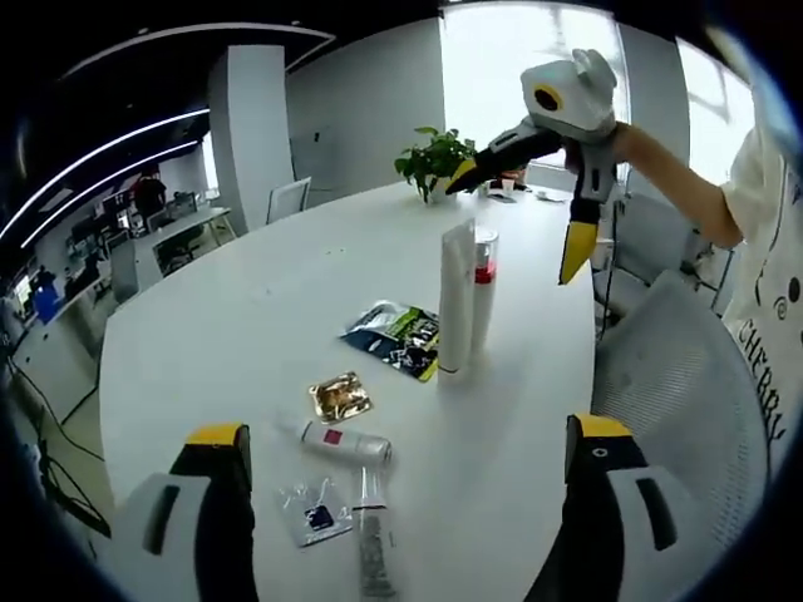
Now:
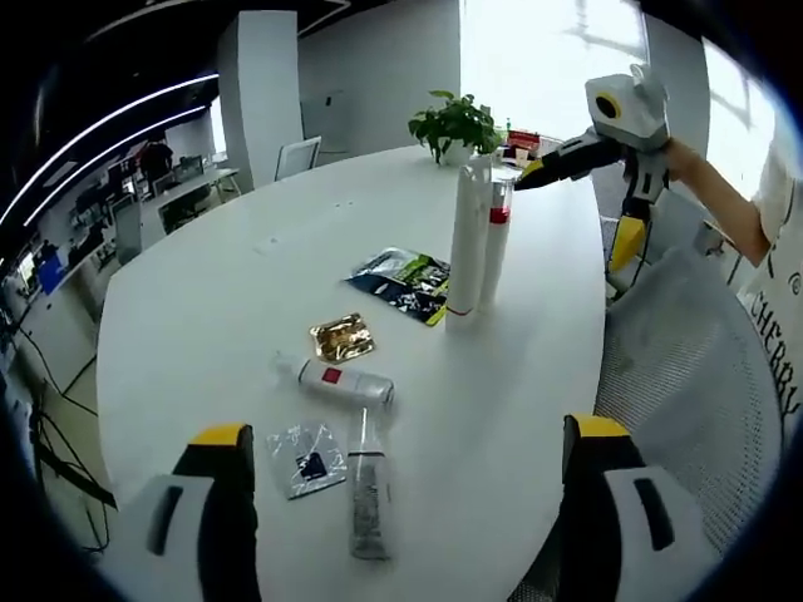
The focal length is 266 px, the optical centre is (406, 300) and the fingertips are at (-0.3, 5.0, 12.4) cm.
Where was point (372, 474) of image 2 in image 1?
[375, 524]
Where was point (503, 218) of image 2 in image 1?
[489, 278]
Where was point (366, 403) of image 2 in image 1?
[366, 461]
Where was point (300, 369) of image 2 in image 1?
[302, 430]
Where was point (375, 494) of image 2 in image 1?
[379, 542]
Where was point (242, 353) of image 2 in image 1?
[245, 410]
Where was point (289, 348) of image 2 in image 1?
[288, 402]
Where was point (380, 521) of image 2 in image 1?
[385, 564]
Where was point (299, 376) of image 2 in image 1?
[302, 437]
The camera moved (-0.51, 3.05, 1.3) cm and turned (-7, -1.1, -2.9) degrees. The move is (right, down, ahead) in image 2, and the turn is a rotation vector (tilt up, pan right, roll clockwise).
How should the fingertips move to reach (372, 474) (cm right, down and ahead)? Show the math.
Match in image 1: (375, 524)
Lens distortion: too large to triangulate
Estimated depth ~ 15.4 cm
Right of the camera ~ -2.4 cm
Down from the camera ~ 12.0 cm
Offset = (right, down, depth) - fingertips = (-2.4, 12.0, 15.4) - (-0.3, 5.0, 12.4) = (-2.1, 7.0, 3.0) cm
Between the fingers? no
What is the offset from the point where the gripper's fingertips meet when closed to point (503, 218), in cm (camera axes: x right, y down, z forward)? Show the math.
Match in image 1: (489, 278)
Lens distortion: too large to triangulate
Estimated depth ~ 24.1 cm
Right of the camera ~ 9.6 cm
Down from the camera ~ -8.0 cm
Offset = (right, down, depth) - fingertips = (9.6, -8.0, 24.1) - (-0.3, 5.0, 12.4) = (9.9, -13.0, 11.7) cm
Between the fingers? no
